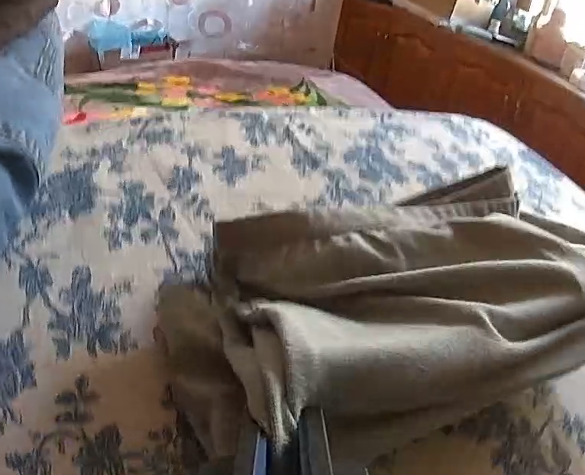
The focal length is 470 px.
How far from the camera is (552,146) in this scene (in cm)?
131.9

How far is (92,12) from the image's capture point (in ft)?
5.44

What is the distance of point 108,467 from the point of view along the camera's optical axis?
0.13 meters

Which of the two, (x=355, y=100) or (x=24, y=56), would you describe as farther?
(x=355, y=100)

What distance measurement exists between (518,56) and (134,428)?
1732mm

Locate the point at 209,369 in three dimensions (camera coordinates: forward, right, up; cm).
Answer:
(15.3, -2.8, -4.4)

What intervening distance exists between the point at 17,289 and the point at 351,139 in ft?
0.95

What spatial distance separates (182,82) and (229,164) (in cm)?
103.2

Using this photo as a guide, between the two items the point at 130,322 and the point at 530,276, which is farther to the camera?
the point at 130,322

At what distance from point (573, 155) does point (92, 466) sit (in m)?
1.49

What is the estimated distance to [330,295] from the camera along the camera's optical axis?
159 millimetres

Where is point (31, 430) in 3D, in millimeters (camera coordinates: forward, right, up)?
(138, -92, -65)

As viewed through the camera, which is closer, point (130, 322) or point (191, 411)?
point (191, 411)

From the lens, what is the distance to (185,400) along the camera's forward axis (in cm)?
15.3

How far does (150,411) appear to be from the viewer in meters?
0.16

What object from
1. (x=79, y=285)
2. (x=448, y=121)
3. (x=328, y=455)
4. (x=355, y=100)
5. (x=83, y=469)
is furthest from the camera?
(x=355, y=100)

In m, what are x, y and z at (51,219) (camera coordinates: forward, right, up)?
(0.239, -0.132, 0.014)

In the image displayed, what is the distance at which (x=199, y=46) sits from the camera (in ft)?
6.29

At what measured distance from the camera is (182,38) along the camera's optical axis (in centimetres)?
187.7

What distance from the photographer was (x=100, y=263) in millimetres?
216

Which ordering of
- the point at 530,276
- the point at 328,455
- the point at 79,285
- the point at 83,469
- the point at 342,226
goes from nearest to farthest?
the point at 328,455, the point at 83,469, the point at 530,276, the point at 342,226, the point at 79,285

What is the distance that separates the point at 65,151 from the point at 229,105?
88.9cm

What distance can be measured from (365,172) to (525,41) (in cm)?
169.1
